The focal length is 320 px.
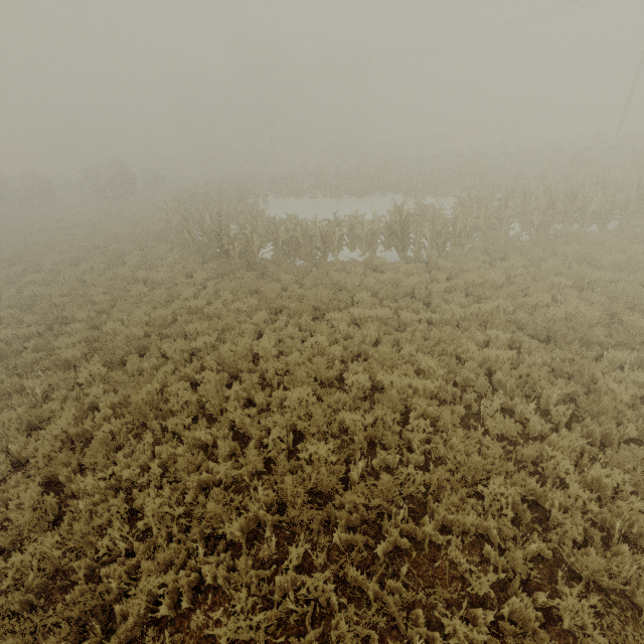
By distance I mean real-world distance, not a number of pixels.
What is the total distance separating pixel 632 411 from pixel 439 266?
674 centimetres

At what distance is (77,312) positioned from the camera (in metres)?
10.1

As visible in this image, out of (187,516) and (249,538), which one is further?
(187,516)

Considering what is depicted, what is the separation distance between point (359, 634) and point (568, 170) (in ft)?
79.0

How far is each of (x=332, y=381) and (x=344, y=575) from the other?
367cm

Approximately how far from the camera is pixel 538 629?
3355mm

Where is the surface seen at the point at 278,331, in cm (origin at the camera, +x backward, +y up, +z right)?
(-859, -25, -117)

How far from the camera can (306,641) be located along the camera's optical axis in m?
3.48

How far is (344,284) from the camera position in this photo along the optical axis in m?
11.0

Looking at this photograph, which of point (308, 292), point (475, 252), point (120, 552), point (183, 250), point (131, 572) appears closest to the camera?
point (131, 572)

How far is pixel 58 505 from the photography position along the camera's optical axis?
5.38 metres

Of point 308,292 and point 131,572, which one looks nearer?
point 131,572

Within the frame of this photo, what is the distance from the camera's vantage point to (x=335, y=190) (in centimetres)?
2420

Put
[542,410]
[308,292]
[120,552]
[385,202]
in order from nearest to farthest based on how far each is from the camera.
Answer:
[120,552] < [542,410] < [308,292] < [385,202]

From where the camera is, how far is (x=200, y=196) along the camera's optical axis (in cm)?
2562

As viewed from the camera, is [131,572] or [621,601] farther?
[131,572]

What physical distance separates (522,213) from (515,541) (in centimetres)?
1400

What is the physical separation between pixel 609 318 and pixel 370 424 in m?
6.68

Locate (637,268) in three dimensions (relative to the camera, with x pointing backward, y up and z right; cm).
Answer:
(-957, 160, 938)

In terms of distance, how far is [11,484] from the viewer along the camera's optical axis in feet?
18.5

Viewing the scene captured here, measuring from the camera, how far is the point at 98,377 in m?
7.72

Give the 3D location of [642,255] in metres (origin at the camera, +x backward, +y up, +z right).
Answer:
(-10.16, 2.11, 10.11)
